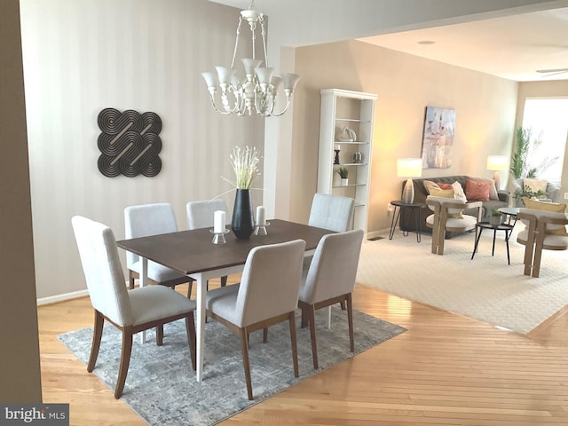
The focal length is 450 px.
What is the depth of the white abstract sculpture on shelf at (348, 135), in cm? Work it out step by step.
Endpoints: (337, 135), (356, 135)
True size ≈ 25.5 cm
Size in pixels = 356 - 337 = 19 px
Depth = focal length * true size / size in pixels = 450 * 25.5 / 19 = 603.9 cm
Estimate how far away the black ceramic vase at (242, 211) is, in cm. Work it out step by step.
Endpoints: (242, 188), (242, 240)
True size ≈ 35.8 cm
Size in pixels = 240 - 188 = 52 px
Depth = focal length * true size / size in pixels = 450 * 35.8 / 52 = 309.8 cm
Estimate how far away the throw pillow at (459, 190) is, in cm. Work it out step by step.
Endpoints: (456, 181), (464, 202)
True size ≈ 36.7 cm
Size in pixels = sqrt((464 - 456)^2 + (202 - 181)^2) = 22 px
Depth = focal length * true size / size in pixels = 450 * 36.7 / 22 = 750.7 cm
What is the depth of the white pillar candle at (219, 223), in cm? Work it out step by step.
Endpoints: (219, 210), (219, 233)
True size ≈ 16.1 cm
Size in pixels = 233 - 210 = 23 px
Depth = focal length * true size / size in pixels = 450 * 16.1 / 23 = 315.0 cm
